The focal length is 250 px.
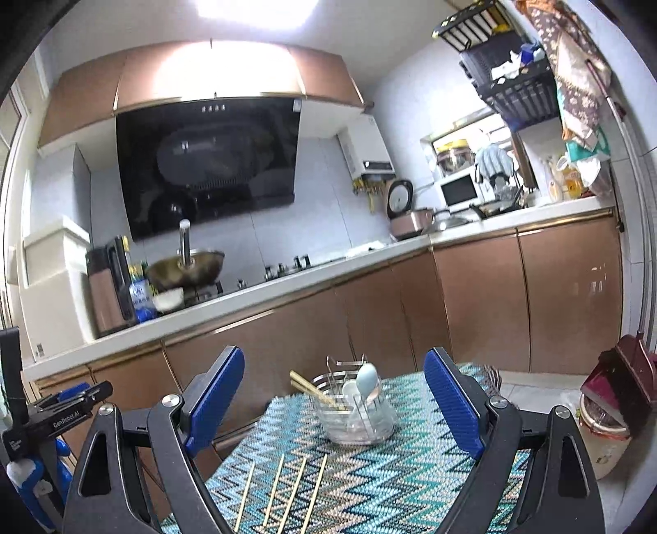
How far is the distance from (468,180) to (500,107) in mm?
632

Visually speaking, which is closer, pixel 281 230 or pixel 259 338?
pixel 259 338

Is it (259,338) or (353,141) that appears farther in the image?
(353,141)

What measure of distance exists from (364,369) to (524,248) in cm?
83.9

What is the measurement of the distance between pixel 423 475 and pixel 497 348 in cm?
93.2

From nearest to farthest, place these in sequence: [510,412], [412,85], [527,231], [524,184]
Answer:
1. [510,412]
2. [527,231]
3. [524,184]
4. [412,85]

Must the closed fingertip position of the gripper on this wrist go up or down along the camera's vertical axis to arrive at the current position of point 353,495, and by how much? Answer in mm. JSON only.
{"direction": "down", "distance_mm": 301}

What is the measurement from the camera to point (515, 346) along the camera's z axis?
2.942ft

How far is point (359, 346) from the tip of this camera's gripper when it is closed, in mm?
784

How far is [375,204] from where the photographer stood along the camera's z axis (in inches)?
68.89

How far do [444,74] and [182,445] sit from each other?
202.8 cm

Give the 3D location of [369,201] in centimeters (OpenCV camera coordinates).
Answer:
(25.1, -55.6, 173.4)

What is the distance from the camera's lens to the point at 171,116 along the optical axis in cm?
71.1

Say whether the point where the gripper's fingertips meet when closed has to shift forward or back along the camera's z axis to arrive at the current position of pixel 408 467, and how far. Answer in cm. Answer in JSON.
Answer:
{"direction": "forward", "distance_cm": 18.6}

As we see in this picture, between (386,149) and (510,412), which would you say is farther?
(386,149)

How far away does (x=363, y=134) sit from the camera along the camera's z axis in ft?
5.22

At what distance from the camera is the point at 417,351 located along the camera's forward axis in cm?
105.4

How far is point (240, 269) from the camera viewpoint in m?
1.23

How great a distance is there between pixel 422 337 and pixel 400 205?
1024 mm

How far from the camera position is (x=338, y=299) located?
0.85 metres

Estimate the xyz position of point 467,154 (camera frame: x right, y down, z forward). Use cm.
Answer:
(87.0, -81.7, 133.8)

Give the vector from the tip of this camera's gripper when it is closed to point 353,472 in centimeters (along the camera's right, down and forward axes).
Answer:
(3.2, 29.6, 21.4)

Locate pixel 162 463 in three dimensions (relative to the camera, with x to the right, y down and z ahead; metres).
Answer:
(-0.046, 0.049, 0.042)

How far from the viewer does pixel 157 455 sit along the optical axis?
0.04 meters

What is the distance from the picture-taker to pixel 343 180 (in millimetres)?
1634

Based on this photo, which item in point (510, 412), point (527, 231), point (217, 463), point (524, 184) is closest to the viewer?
point (510, 412)

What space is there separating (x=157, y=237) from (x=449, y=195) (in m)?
1.75
